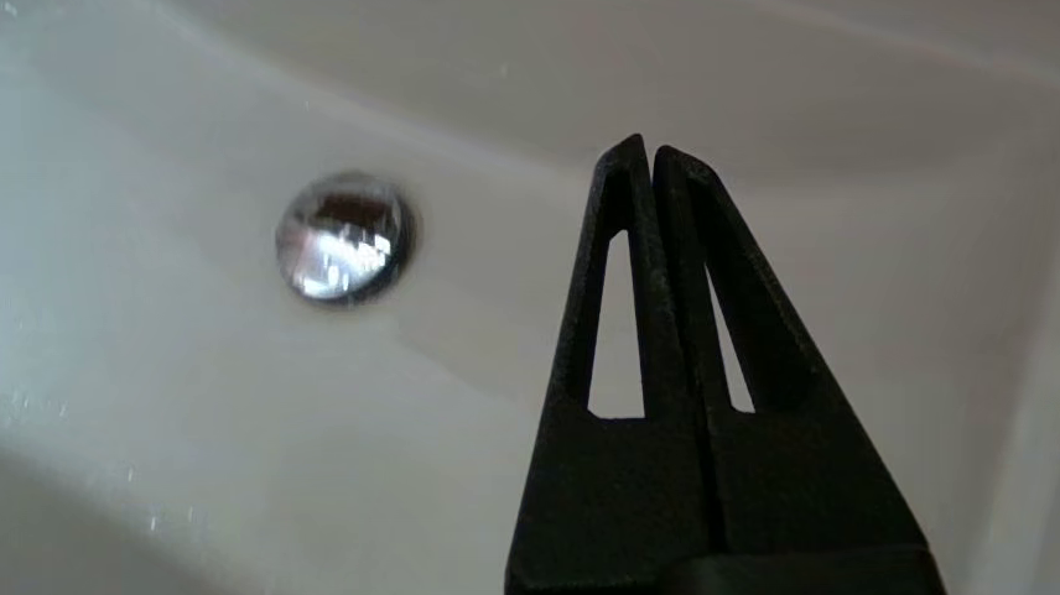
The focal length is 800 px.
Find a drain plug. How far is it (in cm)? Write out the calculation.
Pixel: (346, 229)
Edges: (284, 278), (404, 202)
Apparent size = √((404 − 284)² + (278 − 202)²) = 142 px
True size ≈ 6.9 cm
Depth = focal length × true size ÷ apparent size = 800 × 6.9 ÷ 142 = 38.9 cm
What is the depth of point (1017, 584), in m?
0.198
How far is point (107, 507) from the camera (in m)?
0.356
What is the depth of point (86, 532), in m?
0.353
